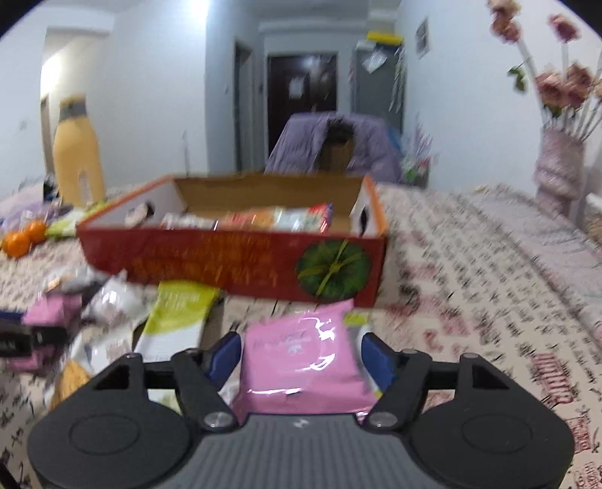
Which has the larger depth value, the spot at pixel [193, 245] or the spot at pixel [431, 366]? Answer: the spot at pixel [193, 245]
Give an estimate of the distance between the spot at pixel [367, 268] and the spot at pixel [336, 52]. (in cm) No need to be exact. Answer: About 492 cm, straight-line.
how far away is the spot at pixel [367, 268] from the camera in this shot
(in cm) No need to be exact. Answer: Close to 22 cm.
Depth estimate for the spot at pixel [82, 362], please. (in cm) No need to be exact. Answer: 15 cm, roughly.
